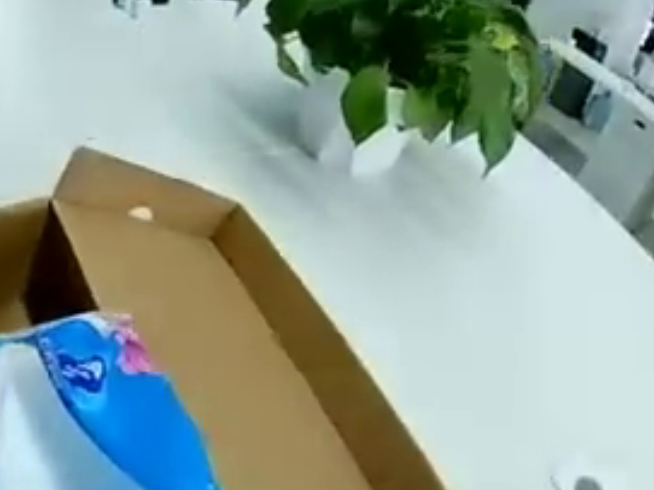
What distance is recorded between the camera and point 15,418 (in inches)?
4.48

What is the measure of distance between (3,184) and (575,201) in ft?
2.810

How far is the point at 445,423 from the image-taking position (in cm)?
37.6

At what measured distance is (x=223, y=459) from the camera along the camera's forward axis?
0.719 feet

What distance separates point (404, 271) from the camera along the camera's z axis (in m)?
0.500

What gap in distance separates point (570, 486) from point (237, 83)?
2.196 feet

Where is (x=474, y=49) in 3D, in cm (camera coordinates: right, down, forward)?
(15.0, -18.1, 44.8)

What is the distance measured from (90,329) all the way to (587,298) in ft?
2.025

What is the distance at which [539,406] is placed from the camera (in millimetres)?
426

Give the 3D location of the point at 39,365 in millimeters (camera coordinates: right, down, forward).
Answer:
(-82, 35, 127)

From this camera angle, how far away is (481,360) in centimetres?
44.4

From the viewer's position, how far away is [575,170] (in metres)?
3.329

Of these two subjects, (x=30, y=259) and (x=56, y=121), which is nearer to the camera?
(x=30, y=259)

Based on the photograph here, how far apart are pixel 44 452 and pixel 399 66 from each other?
46.5 centimetres

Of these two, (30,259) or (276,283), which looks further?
(276,283)

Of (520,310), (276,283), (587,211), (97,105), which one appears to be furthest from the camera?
(587,211)

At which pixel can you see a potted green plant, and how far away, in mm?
(406, 18), 448 mm

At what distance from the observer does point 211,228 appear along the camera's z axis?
0.405m

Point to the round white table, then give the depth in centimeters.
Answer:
(527,319), 51.5 centimeters

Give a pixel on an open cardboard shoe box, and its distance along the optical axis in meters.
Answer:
(322, 380), 0.337 meters
